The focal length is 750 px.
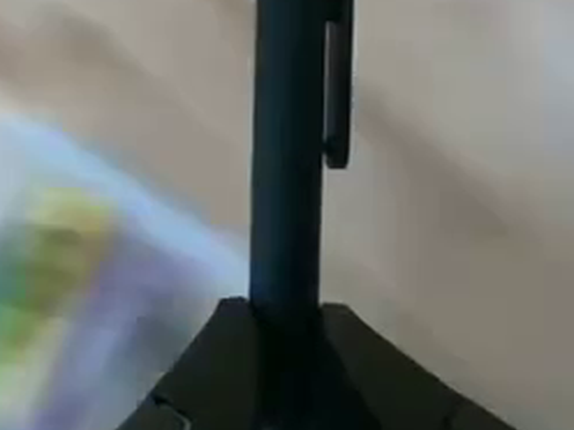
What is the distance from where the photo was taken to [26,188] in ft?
0.831

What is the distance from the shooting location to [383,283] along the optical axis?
0.210 m

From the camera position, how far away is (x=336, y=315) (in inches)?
3.95

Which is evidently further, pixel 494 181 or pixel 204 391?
pixel 494 181

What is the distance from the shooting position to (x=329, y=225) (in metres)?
0.215

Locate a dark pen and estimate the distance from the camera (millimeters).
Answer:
(292, 84), 101 millimeters

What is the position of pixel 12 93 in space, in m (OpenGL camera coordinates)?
(-0.096, 0.043, -0.254)

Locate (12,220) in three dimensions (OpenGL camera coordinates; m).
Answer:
(-0.097, -0.002, -0.256)

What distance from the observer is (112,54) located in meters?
0.238

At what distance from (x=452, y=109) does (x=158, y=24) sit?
0.309ft

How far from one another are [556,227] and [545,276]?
0.041 ft

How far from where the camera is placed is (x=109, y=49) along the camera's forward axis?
23.8cm

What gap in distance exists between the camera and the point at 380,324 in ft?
0.694

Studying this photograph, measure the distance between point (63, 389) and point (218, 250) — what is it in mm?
78

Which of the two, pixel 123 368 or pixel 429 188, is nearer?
pixel 429 188

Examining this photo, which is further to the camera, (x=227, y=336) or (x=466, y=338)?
(x=466, y=338)

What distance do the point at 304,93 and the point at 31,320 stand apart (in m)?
0.188

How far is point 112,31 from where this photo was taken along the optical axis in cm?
23.7
